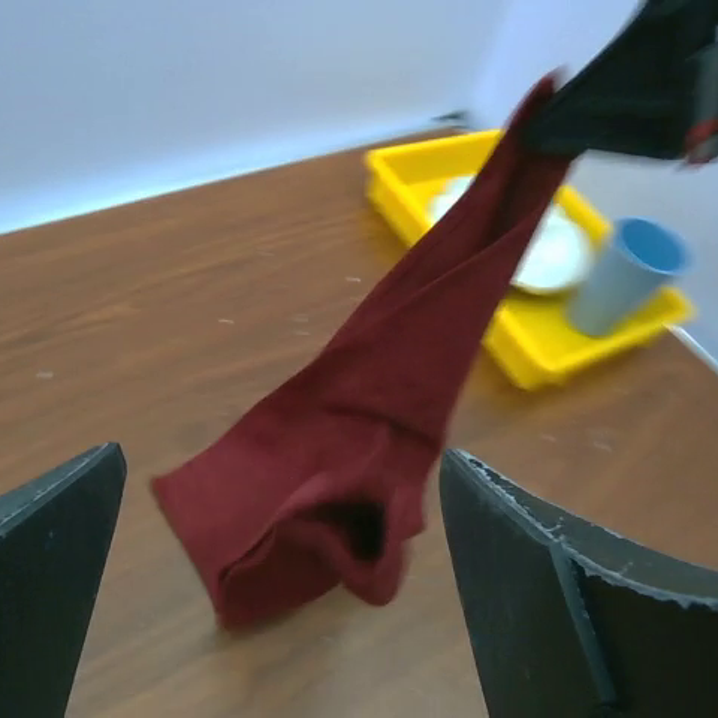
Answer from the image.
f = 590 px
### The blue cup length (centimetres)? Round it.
The true length of the blue cup, not its pixel size, is 14 centimetres.

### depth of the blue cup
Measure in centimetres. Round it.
The distance from the camera to the blue cup is 66 centimetres.

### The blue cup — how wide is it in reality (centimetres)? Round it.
The blue cup has a width of 7 centimetres.

